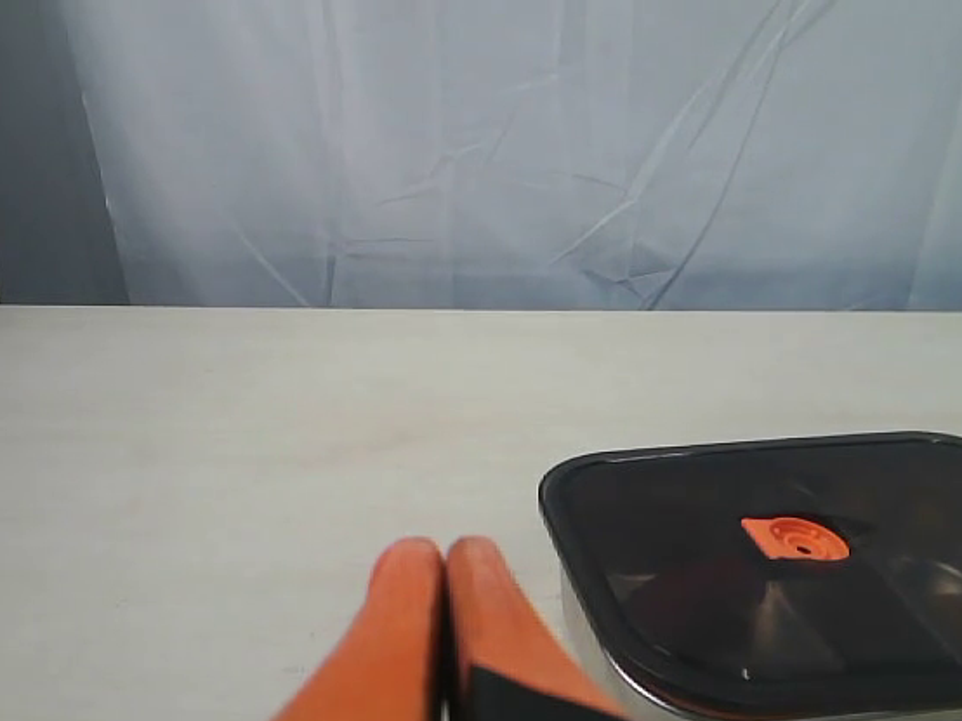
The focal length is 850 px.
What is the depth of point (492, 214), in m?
0.72
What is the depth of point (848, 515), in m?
0.34
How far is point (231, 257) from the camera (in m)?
0.76
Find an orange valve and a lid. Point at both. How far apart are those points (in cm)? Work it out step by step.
Orange valve: at (785, 537), depth ≈ 32.0 cm
Lid: at (780, 577), depth ≈ 29.9 cm
Difference across the image ≈ 1.4 cm
Depth difference = 32.0 - 29.9 = 2.1 cm
Straight-line distance = √(difference across the image² + depth difference²) = √(1.4² + 2.1²) = 2.5 cm
